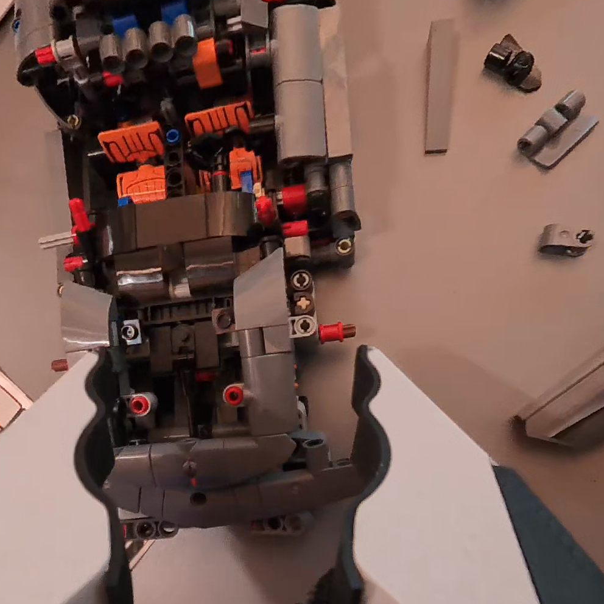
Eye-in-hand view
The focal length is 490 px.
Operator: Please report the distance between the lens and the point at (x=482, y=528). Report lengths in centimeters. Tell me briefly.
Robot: 7.6 cm or so.
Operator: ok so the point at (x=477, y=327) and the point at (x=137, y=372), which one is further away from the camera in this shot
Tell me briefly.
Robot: The point at (x=477, y=327) is farther.
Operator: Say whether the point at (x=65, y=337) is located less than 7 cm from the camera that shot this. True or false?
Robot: false
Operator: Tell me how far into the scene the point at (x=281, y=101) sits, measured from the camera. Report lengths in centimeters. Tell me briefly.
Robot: It's 17.2 cm away.
